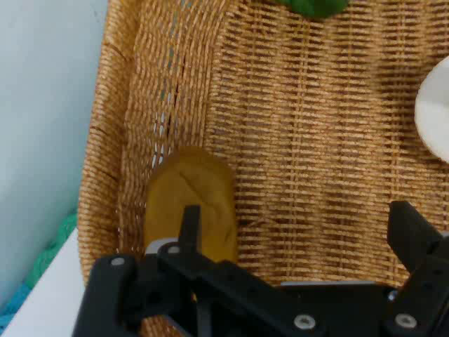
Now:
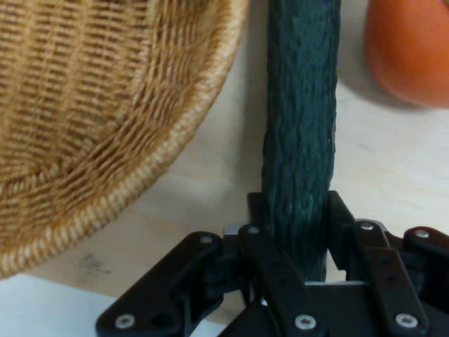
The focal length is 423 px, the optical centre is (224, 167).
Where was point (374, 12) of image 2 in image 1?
out of view
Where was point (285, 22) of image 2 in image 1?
out of view
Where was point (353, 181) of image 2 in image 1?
out of view
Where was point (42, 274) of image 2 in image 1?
out of view
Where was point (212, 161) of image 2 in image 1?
out of view
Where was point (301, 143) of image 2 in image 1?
out of view
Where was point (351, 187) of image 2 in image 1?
out of view
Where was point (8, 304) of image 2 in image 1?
out of view
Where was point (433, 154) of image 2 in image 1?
out of view
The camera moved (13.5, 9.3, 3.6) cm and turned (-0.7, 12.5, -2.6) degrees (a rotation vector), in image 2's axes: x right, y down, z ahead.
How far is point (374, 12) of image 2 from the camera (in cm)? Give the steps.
Match in image 1: out of view, so can't triangulate
Estimated depth ≈ 20.9 cm
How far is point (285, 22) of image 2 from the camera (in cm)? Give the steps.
Match in image 1: out of view, so can't triangulate
Estimated depth ≈ 18.0 cm
